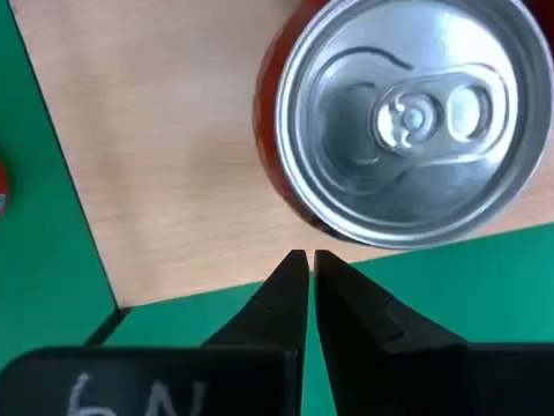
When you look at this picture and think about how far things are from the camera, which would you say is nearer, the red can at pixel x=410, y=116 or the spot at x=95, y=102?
The red can at pixel x=410, y=116.
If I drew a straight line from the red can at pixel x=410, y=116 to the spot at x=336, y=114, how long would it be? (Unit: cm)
About 1.5 centimetres.
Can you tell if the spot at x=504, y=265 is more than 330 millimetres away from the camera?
No.
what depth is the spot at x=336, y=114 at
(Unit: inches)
About 3.1 inches.
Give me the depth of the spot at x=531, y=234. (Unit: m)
About 0.251 metres.
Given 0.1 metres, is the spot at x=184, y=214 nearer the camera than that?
No.
